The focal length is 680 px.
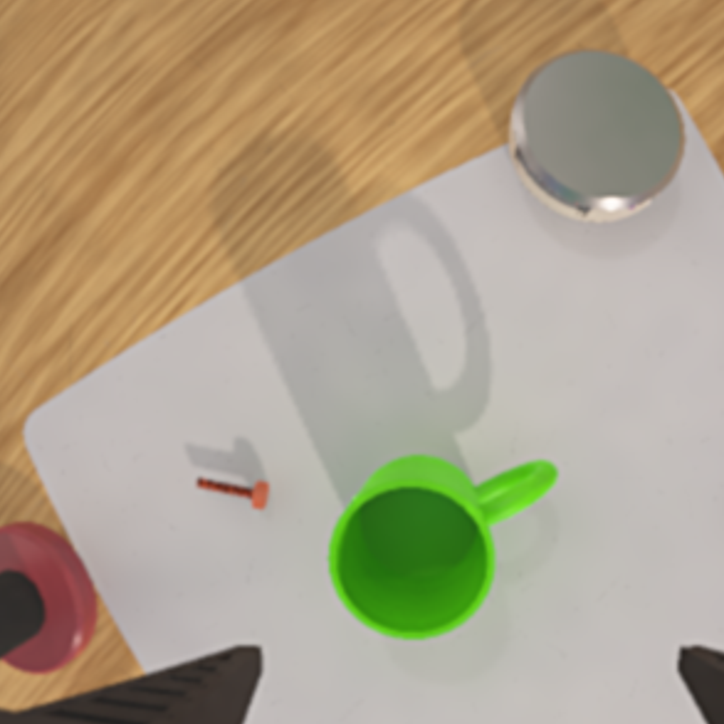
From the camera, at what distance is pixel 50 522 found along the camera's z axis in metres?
0.36

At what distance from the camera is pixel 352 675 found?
33.8 cm

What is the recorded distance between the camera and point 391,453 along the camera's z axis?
338 millimetres

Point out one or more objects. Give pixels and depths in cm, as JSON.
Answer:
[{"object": "can", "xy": [596, 134], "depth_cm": 29.5}, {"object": "bolt", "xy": [238, 490], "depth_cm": 33.8}, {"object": "mug", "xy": [426, 542], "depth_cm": 33.1}]

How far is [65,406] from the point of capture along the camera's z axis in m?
0.36

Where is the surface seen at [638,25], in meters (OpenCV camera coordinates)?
(0.148, -0.191, 0.328)

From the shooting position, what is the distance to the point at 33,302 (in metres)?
0.37

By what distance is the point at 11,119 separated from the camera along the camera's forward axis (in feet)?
1.22

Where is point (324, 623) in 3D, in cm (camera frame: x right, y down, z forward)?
(-2.1, 13.7, 34.0)

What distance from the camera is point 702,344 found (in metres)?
0.32

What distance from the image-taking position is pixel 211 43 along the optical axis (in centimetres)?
35.7
